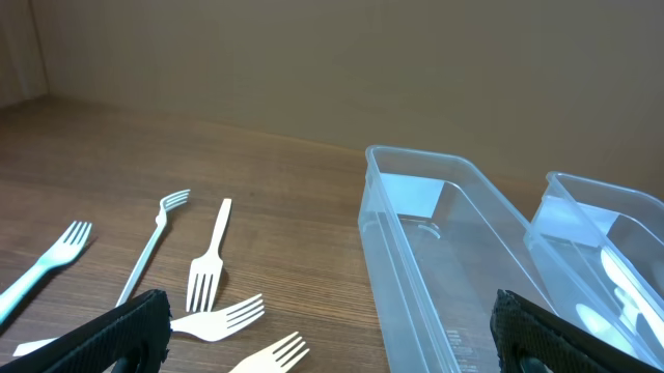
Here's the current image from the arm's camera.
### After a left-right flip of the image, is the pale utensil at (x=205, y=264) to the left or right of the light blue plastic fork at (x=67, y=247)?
left

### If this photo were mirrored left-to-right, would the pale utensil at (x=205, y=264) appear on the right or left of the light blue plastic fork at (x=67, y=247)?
left

